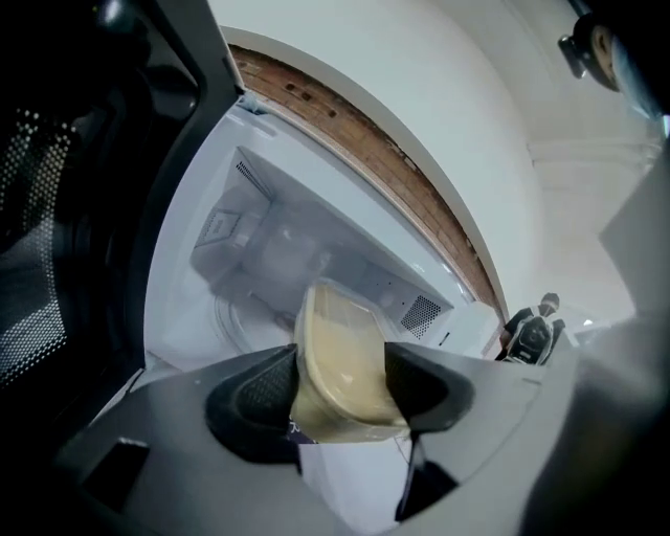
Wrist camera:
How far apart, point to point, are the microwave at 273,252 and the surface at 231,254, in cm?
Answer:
9.4 cm
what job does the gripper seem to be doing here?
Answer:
Moving a food container into or out of a microwave
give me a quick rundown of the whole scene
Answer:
A gripper holds a clear plastic tub of pale food in front of an open microwave with a white interior and a black door. Behind it are a strip of brick and a white curved surface, with a small dark object off to the right. The view is fisheye-distorted and dark at the edges.
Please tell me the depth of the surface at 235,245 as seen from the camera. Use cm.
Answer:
28.5 cm
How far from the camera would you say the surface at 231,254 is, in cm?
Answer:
27.9 cm
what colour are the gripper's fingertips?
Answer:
Black
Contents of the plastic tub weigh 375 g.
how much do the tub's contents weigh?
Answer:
The tub's contents weigh 375 g.
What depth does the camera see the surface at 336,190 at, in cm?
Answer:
10.2 cm
